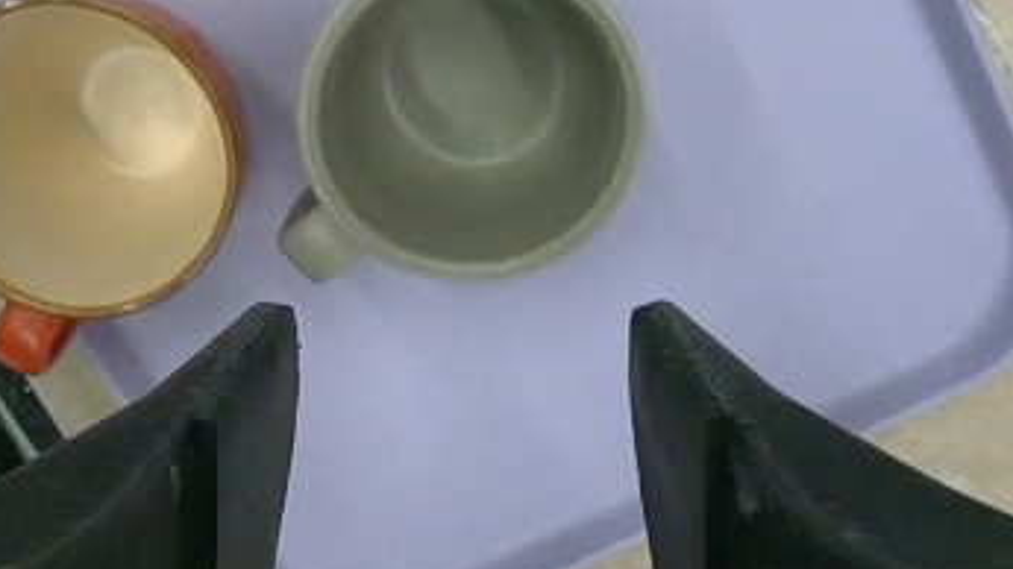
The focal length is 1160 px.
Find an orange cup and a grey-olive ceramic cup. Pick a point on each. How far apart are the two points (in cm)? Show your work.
Orange cup: pixel (77, 148), depth ≈ 26.5 cm
Grey-olive ceramic cup: pixel (474, 104), depth ≈ 26.8 cm
Gap in the image plane ≈ 9.2 cm
Depth gap = 26.8 − 26.5 = 0.3 cm
Total distance = √(gap in the image plane² + depth gap²) = √(9.2² + 0.3²) = 9.2 cm
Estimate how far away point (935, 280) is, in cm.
28.6
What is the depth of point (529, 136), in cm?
26.8
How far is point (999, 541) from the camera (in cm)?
7.3
